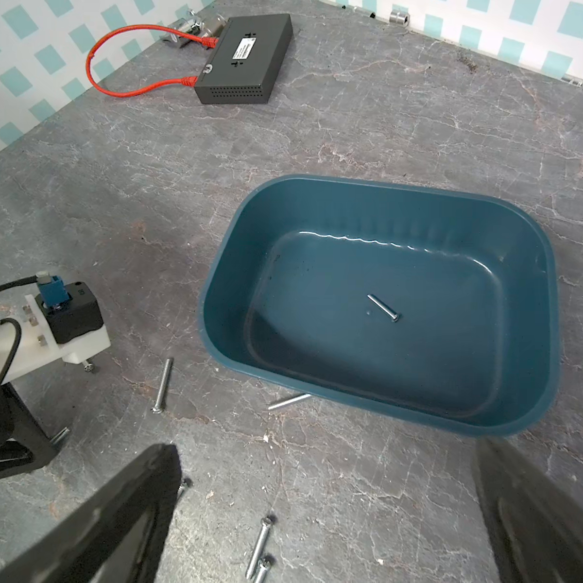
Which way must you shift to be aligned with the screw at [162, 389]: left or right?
Left, that's it.
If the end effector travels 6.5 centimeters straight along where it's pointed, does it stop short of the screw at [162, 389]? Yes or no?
Yes
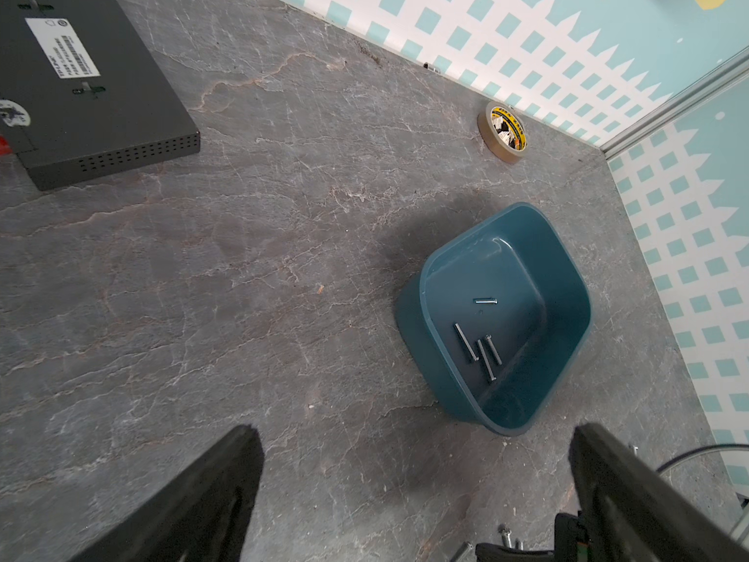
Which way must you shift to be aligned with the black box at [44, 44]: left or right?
Left, that's it.
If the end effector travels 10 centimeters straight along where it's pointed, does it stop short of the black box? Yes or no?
Yes
